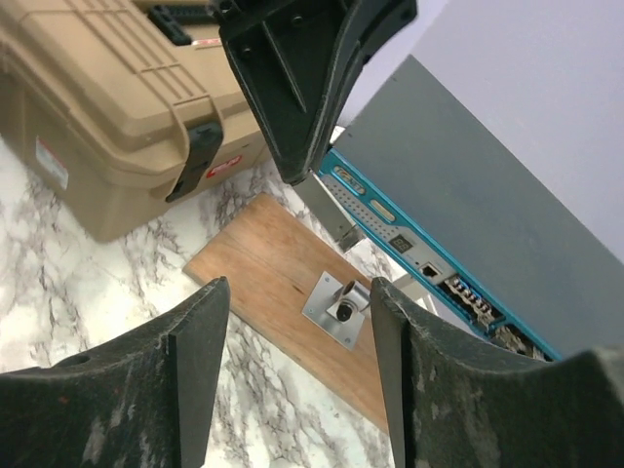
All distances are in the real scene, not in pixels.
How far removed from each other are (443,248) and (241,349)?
0.317m

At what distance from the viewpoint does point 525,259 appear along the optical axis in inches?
15.05

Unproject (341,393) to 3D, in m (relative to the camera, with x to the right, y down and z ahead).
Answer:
(0.038, 0.222, 0.541)

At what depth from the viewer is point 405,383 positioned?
0.092 metres

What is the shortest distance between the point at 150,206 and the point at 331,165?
0.289 m

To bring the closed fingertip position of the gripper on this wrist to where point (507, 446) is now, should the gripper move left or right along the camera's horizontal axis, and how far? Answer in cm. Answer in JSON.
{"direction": "right", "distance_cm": 3.1}

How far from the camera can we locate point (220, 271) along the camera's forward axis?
21.40 inches

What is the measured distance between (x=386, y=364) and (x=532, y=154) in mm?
675

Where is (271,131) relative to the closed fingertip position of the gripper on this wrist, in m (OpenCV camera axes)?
(-0.016, -0.073, 0.044)

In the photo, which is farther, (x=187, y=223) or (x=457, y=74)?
(x=457, y=74)

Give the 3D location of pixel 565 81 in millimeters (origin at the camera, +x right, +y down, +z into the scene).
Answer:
(415, -258, 626)

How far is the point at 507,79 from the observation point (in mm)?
705

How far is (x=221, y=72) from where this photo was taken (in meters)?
0.447

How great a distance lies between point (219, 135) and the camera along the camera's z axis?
1.367 ft

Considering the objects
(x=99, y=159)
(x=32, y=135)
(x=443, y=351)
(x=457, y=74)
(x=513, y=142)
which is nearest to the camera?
(x=443, y=351)

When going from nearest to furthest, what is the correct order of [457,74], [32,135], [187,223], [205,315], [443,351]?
[443,351] → [205,315] → [32,135] → [187,223] → [457,74]

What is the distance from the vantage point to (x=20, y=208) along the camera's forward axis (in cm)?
45.6

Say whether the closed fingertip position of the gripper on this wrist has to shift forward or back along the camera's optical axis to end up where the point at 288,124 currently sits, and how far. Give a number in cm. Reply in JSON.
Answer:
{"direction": "forward", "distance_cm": 4.2}

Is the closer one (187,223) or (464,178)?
(464,178)

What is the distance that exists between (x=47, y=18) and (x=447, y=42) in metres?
0.744

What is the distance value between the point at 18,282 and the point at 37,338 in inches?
2.71

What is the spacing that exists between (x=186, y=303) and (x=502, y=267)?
0.314 metres

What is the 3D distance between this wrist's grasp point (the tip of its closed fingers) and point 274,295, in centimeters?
42.9

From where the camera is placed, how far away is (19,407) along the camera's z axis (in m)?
0.048

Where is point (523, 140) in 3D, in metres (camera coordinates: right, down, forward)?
(0.370, -0.171, 0.674)

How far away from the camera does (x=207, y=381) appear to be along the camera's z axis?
0.381 ft

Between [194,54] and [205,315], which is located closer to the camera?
[205,315]
